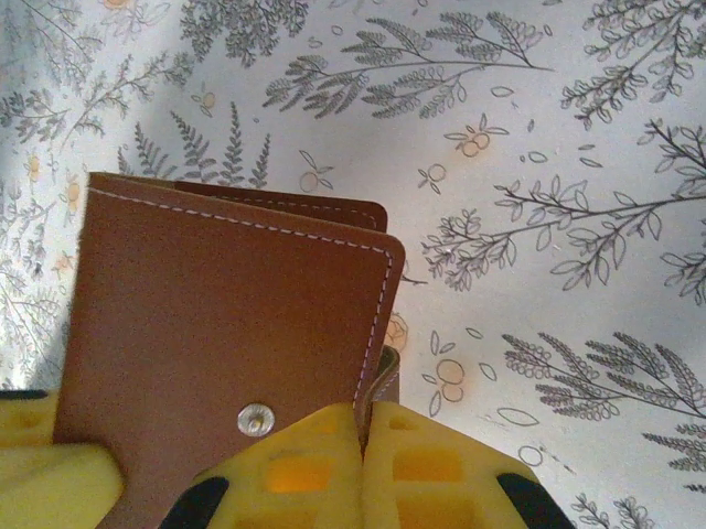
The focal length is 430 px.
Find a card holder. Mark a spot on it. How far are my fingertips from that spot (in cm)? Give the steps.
Where the fingertips would meet: at (361, 428), depth ~ 9.3 cm
Card holder: at (224, 300), depth ~ 9.5 cm
Forward = object depth - fingertip depth = 9.5 - 9.3 = 0.2 cm
Right of the fingertips ~ -3.0 cm
Down from the fingertips ~ -2.8 cm
Straight-line distance = sqrt(forward**2 + right**2 + down**2) = sqrt(0.2**2 + (-3.0)**2 + (-2.8)**2) = 4.1 cm
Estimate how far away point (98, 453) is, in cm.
10.5
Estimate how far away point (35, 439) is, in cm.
10.9
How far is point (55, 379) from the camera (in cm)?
26.8
